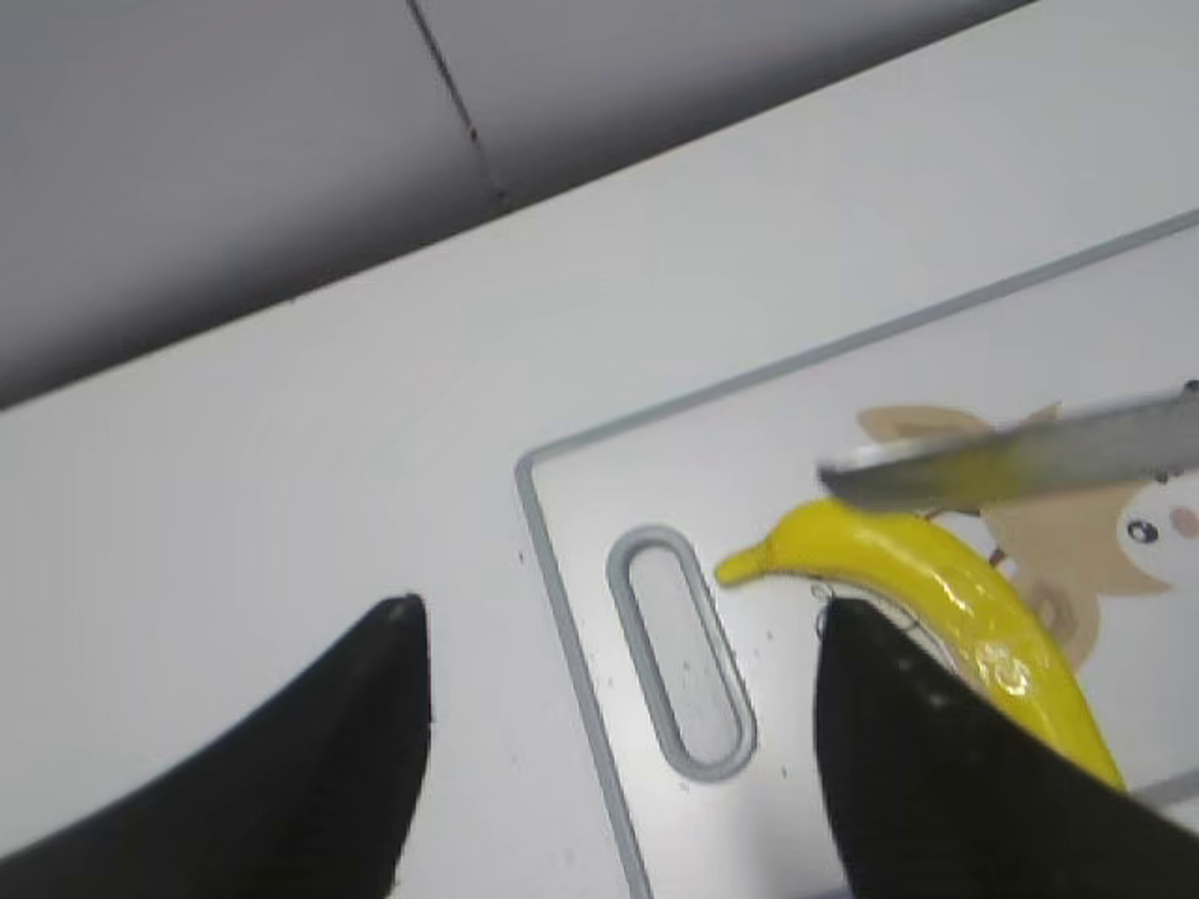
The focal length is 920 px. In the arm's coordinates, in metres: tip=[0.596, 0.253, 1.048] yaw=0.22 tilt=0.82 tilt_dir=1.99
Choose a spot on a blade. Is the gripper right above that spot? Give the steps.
Blade: at (1134, 441)
Spot straight below the gripper: (753, 785)
Gap right in the picture ≈ 0.173 m
Gap up in the picture ≈ 0.140 m
Picture right, in the arm's axes = (cos(yaw), sin(yaw)) = (cos(0.22), sin(0.22)) = (0.976, 0.218)
Picture up, in the arm's axes = (-sin(yaw), cos(yaw)) = (-0.218, 0.976)
Move = gap right · picture right + gap up · picture up = 0.173 · (0.976, 0.218) + 0.140 · (-0.218, 0.976) = (0.138, 0.174) m
Goal = tip + move = (0.596, 0.253) + (0.138, 0.174) = (0.734, 0.427) m
Distance to move = √(0.138² + 0.174²) = 0.222 m
Lined up (within 0.02 m)? 0.222 ≥ 0.02, so no
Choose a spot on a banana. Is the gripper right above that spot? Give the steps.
Banana: at (902, 557)
Spot straight below the gripper: (753, 785)
Gap right in the picture ≈ 0.067 m
Gap up in the picture ≈ 0.083 m
Picture right, in the arm's axes = (cos(yaw), sin(yaw)) = (cos(0.22), sin(0.22)) = (0.976, 0.218)
Picture up, in the arm's axes = (-sin(yaw), cos(yaw)) = (-0.218, 0.976)
Move = gap right · picture right + gap up · picture up = 0.067 · (0.976, 0.218) + 0.083 · (-0.218, 0.976) = (0.047, 0.096) m
Goal = tip + move = (0.596, 0.253) + (0.047, 0.096) = (0.643, 0.349) m
Distance to move = √(0.047² + 0.096²) = 0.107 m
Lined up (within 0.02 m)? 0.107 ≥ 0.02, so no
